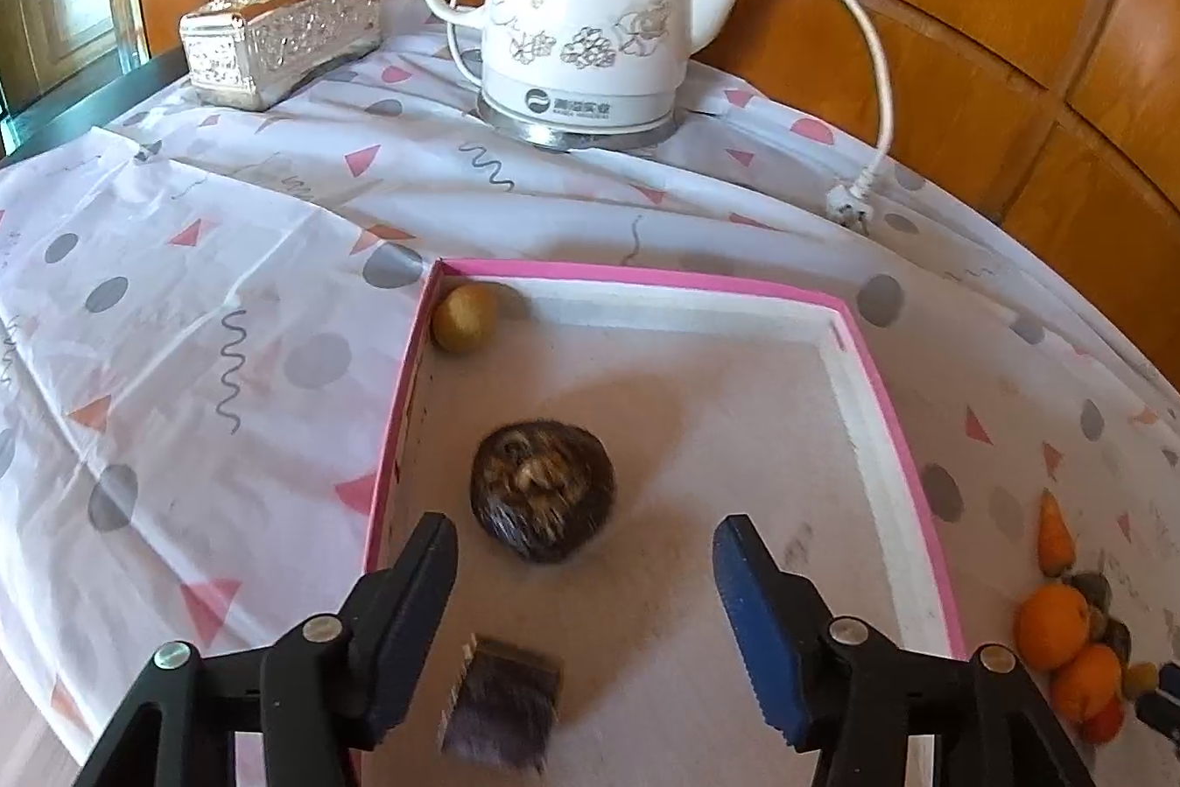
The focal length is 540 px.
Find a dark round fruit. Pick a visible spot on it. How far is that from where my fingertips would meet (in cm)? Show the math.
Where the fingertips would meet: at (582, 522), depth ≈ 13.1 cm
Dark round fruit: at (544, 494), depth ≈ 16.0 cm
Ahead = object depth - fingertip depth = 16.0 - 13.1 = 2.9 cm
Right of the fingertips ≈ -1.1 cm
Down from the fingertips ≈ -0.1 cm
Total distance = √(ahead² + right² + down²) = √(2.9² + (-1.1)² + (-0.1)²) = 3.1 cm
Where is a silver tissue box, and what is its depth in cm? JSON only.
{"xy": [282, 30], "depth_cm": 32.4}
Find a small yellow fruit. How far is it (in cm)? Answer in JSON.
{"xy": [466, 317], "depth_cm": 20.3}
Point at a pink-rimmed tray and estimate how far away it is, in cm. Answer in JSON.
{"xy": [792, 414], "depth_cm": 22.2}
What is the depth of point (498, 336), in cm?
22.6
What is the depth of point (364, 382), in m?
0.209
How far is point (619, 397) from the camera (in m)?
0.216
